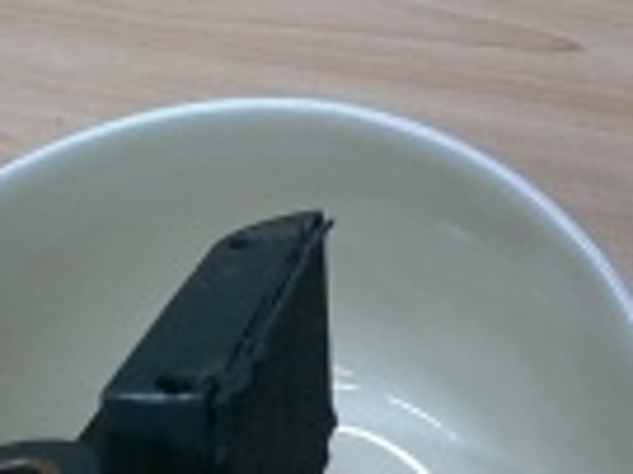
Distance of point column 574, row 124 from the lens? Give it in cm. roughly 22.4 cm
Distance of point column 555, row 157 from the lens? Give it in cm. roughly 22.0 cm
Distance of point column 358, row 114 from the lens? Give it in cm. roughly 14.9 cm
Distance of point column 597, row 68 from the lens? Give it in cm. roughly 23.0 cm
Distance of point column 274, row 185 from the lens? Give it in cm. roughly 16.1 cm
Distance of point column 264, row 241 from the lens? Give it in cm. roughly 9.7 cm
